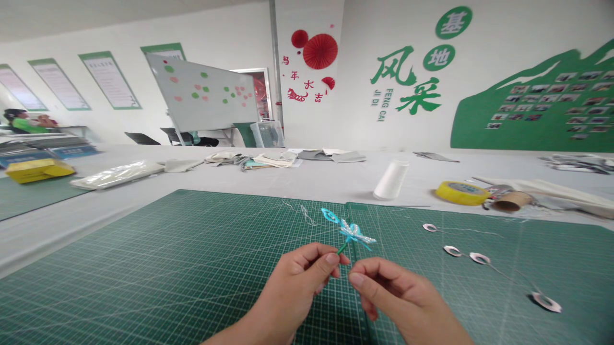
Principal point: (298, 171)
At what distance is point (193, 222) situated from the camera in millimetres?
401

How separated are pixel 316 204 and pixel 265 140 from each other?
2.601 meters

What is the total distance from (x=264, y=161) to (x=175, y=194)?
1.388ft

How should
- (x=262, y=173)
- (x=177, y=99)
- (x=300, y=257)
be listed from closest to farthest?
(x=300, y=257) → (x=262, y=173) → (x=177, y=99)

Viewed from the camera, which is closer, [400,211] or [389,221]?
[389,221]

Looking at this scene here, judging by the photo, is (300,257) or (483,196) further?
(483,196)

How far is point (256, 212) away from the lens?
1.398 ft

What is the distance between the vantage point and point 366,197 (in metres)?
0.503

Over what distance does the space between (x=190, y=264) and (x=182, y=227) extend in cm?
14.5

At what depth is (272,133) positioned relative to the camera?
2.815m

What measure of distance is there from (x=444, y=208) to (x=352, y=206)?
11.07 inches

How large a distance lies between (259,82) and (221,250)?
3.663 meters

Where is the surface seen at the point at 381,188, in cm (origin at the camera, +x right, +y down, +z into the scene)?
(26.5, 7.1, 47.6)

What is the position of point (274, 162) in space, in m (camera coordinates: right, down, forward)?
(-0.135, -0.065, 0.815)

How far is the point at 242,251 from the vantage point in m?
0.307

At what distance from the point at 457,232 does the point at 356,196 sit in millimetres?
252

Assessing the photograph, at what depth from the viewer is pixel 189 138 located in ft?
10.860

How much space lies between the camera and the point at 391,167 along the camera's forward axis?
1.426 ft

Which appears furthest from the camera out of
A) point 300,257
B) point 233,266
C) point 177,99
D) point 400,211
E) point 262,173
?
point 177,99

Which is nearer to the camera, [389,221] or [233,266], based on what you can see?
[233,266]

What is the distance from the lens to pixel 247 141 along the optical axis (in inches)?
99.75

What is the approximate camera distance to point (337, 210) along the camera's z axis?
1.406 ft

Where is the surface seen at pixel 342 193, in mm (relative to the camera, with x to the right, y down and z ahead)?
(156, 102, 529)
